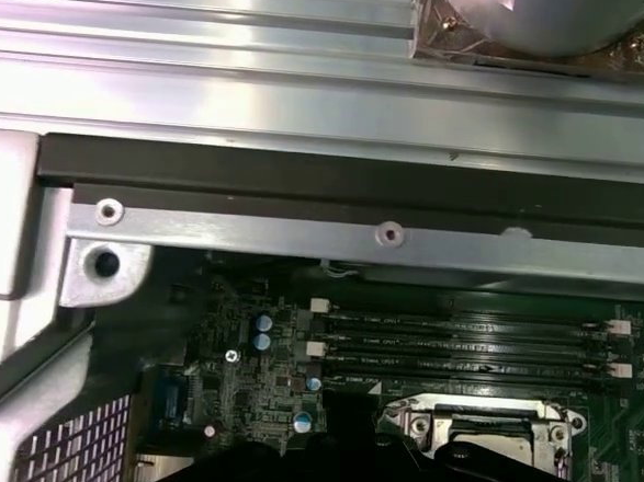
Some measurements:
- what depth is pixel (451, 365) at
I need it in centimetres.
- around 22.2 centimetres
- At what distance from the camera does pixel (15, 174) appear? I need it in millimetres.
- around 75 millimetres
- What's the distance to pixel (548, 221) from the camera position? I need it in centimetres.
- around 8.0 centimetres
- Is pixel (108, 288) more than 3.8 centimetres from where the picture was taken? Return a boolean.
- true
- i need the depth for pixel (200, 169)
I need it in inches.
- around 3.1 inches
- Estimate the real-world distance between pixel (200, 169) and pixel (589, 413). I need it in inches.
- around 9.4 inches
